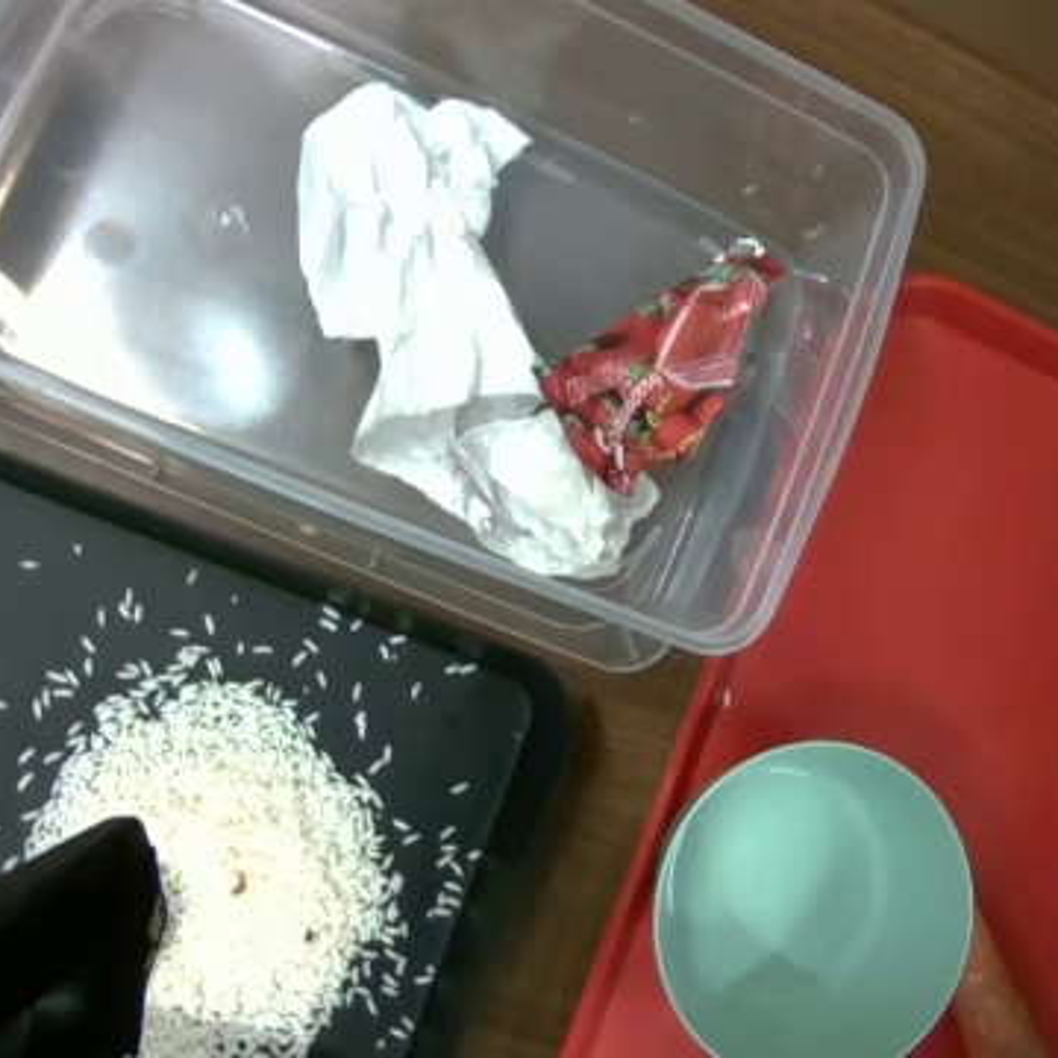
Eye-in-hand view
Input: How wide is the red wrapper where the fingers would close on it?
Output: about 2.0 inches
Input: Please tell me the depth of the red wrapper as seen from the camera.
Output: about 14.1 inches
